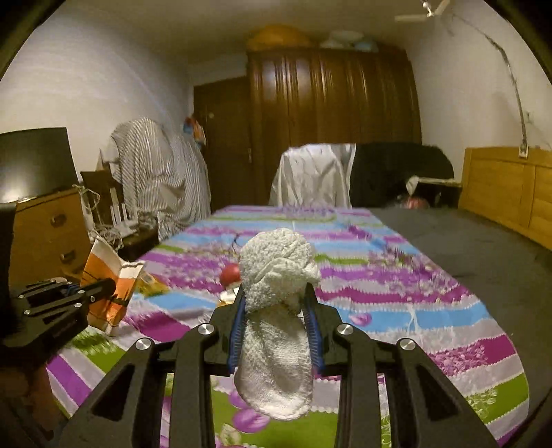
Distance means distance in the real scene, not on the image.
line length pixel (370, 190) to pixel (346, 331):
1.785 meters
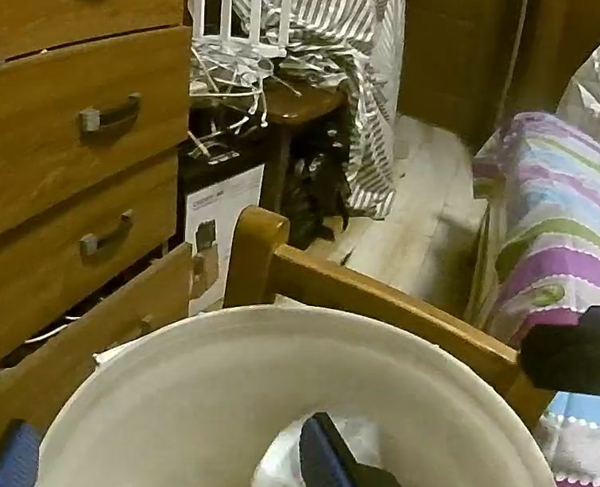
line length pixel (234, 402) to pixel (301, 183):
0.848 meters
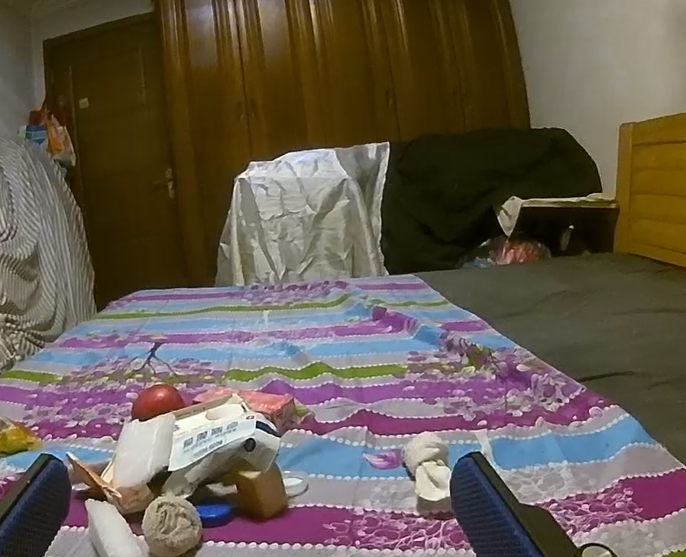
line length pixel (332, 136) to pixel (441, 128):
0.587 meters
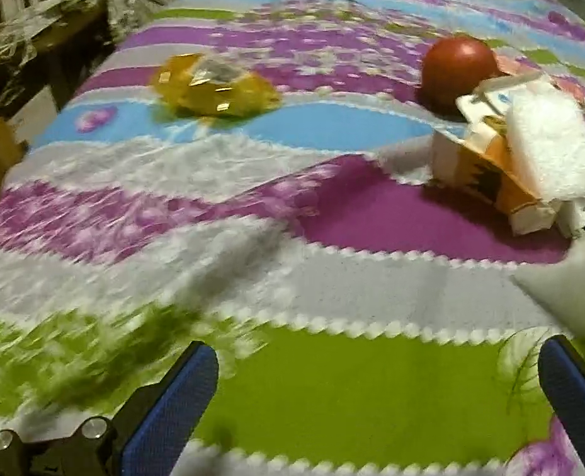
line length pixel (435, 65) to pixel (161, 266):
0.268 meters
